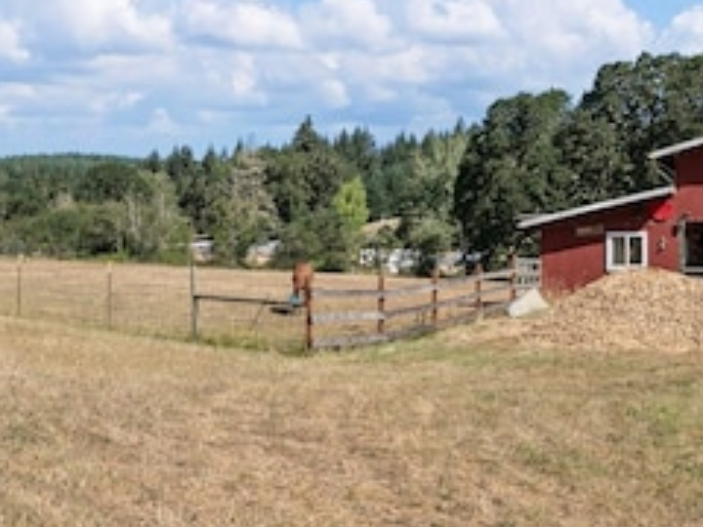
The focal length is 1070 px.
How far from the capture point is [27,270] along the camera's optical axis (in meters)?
57.9

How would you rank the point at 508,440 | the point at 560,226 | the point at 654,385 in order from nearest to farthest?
the point at 508,440, the point at 654,385, the point at 560,226

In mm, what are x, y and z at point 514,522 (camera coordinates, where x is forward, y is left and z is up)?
(9115, -1350, -2181)

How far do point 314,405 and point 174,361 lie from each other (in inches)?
198

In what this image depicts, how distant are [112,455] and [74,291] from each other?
35010mm

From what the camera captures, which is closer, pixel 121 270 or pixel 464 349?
pixel 464 349

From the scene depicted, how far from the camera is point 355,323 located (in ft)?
95.5

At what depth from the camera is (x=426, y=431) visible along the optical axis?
1326 cm

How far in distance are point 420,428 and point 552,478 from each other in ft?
9.35

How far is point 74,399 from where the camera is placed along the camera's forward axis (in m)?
13.8

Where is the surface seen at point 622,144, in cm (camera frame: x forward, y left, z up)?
(6708, -1650, 726)

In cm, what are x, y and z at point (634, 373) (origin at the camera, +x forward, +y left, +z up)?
(1901, -488, -192)

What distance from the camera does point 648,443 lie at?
41.6 feet

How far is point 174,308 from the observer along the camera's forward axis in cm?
3546

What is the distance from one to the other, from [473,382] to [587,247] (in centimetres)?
1925

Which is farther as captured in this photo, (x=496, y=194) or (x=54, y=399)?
(x=496, y=194)

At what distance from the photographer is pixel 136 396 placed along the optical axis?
14.7m

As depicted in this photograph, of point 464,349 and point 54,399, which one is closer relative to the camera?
point 54,399

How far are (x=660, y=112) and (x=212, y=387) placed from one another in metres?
54.6

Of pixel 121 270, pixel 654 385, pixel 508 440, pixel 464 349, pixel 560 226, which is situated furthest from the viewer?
pixel 121 270

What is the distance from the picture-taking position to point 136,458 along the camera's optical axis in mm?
10548

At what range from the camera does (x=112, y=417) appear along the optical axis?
12.8 metres

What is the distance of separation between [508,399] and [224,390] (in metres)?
4.27
